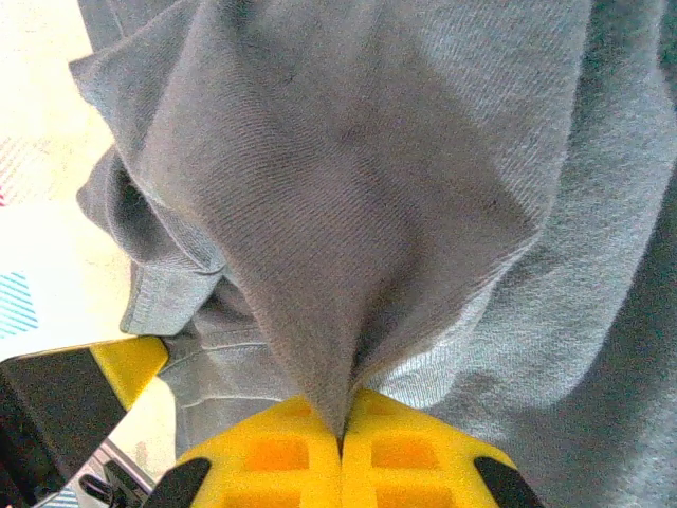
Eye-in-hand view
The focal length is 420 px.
* **nearest pick (the surface at 654,240, the surface at 552,104):** The surface at 552,104
* **the surface at 276,42 depth estimate:** 10 cm
* **farther from camera (the surface at 54,406 vs the surface at 214,29):** The surface at 54,406
* **lens-to-surface at 251,272 distance:** 8 cm
* **the surface at 122,375 depth estimate:** 20 cm
* **the surface at 276,42 / the surface at 251,272 distance:** 6 cm
* **the surface at 654,240 → the surface at 54,406 length:** 23 cm
